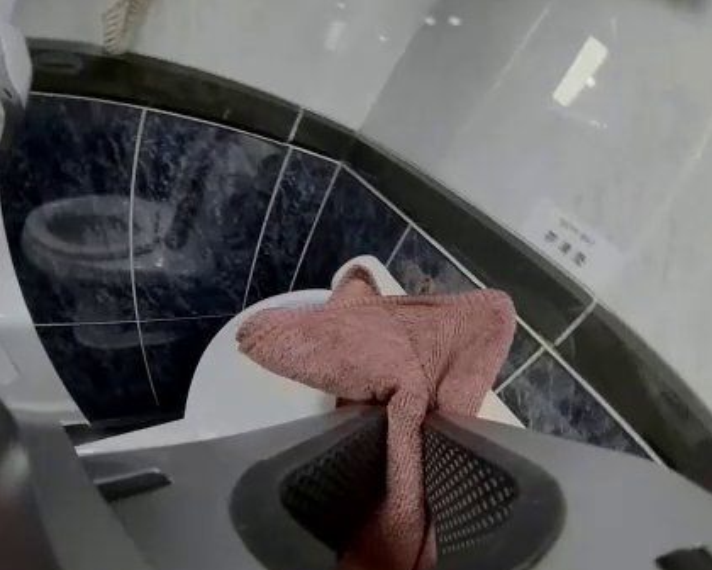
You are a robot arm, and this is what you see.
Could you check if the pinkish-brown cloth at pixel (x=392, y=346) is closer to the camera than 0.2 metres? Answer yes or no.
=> yes
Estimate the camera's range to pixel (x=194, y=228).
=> The distance from the camera to pixel (x=194, y=228) is 42.0 centimetres.
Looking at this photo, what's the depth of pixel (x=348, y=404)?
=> In camera coordinates, pixel (x=348, y=404) has a depth of 10.7 centimetres.
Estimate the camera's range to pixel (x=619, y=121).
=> The camera is separated from pixel (x=619, y=121) by 13.0 centimetres.
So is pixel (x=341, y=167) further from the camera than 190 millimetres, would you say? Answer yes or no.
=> yes
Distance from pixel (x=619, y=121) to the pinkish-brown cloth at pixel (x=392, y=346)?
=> The 3D distance between the pinkish-brown cloth at pixel (x=392, y=346) and pixel (x=619, y=121) comes to 28.3 centimetres.
